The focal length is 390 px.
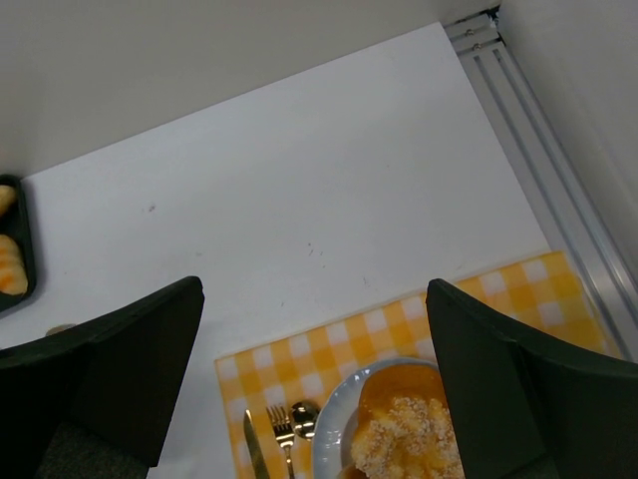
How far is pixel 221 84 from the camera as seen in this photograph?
600 millimetres

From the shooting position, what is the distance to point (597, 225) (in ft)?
1.637

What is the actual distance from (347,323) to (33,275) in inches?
19.61

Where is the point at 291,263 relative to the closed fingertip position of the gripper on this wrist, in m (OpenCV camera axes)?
(-0.044, 0.018, 0.392)

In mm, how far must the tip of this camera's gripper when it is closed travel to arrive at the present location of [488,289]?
375

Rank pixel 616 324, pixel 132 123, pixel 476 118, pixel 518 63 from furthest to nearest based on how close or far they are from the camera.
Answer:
pixel 132 123
pixel 518 63
pixel 476 118
pixel 616 324

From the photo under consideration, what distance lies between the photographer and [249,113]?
24.52 inches

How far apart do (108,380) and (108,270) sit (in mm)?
583

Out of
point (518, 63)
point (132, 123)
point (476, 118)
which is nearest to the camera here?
point (476, 118)

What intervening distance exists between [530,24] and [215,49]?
1.437ft

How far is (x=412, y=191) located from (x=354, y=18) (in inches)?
10.23

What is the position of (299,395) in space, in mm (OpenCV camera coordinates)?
(-35, 197, 483)

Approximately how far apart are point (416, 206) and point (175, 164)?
382mm

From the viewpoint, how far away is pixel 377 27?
580mm

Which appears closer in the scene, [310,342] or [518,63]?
[310,342]

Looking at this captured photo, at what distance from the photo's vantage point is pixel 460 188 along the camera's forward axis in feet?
1.721

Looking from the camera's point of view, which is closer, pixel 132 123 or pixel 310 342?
pixel 310 342

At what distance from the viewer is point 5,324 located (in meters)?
0.607

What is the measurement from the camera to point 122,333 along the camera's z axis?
0.313ft

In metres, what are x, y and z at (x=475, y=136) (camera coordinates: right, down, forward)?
(0.204, -0.139, 0.541)

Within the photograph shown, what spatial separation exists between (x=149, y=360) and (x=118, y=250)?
56.6 centimetres

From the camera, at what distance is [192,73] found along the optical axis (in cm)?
56.6

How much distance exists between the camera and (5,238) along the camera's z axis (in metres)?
0.609

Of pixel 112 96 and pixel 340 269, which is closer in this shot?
pixel 340 269

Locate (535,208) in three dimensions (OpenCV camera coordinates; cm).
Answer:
(27.6, -3.8, 51.6)

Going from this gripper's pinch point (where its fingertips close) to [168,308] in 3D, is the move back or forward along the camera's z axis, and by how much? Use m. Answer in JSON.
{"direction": "back", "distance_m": 0.027}

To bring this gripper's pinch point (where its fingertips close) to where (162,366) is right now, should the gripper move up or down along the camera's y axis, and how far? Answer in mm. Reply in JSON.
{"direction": "down", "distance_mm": 20}
